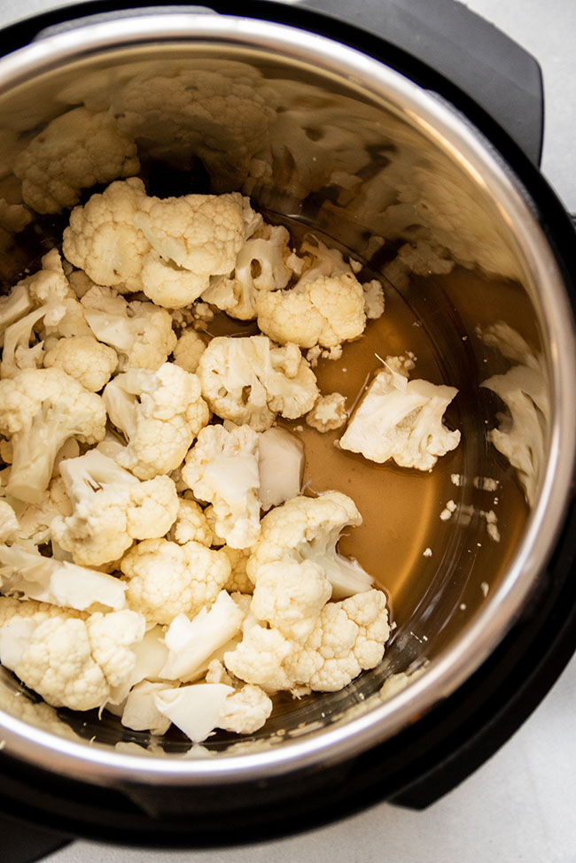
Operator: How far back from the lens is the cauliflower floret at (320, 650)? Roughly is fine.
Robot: 380 millimeters
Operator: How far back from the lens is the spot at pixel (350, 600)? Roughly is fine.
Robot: 388 millimeters
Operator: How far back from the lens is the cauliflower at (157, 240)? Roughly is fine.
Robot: 379 millimeters
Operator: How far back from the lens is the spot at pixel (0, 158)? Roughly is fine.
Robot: 353 millimeters
